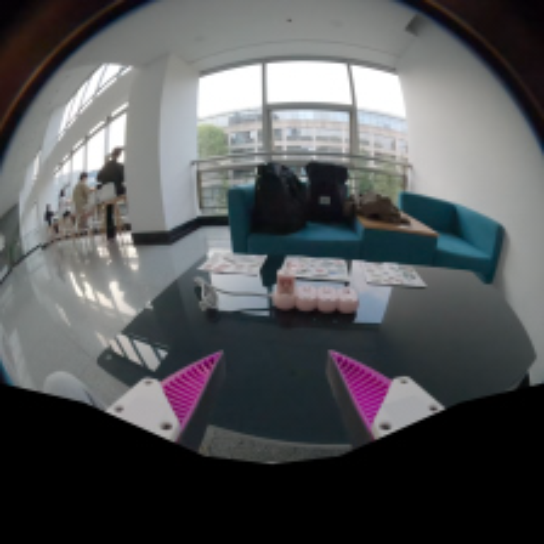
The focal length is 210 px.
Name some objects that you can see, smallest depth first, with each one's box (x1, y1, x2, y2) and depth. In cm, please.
- pink power strip: [272, 287, 359, 313], 45.7 cm
- white cable: [194, 277, 272, 311], 51.6 cm
- printed paper sheet: [364, 262, 427, 287], 62.6 cm
- printed paper sheet: [284, 257, 350, 282], 67.5 cm
- printed paper sheet: [199, 253, 267, 277], 72.7 cm
- wooden side table: [357, 211, 440, 265], 93.6 cm
- teal sofa: [228, 185, 362, 260], 101.8 cm
- brown bag: [345, 192, 410, 223], 102.5 cm
- black backpack: [253, 163, 306, 233], 104.6 cm
- black backpack: [306, 163, 347, 221], 133.2 cm

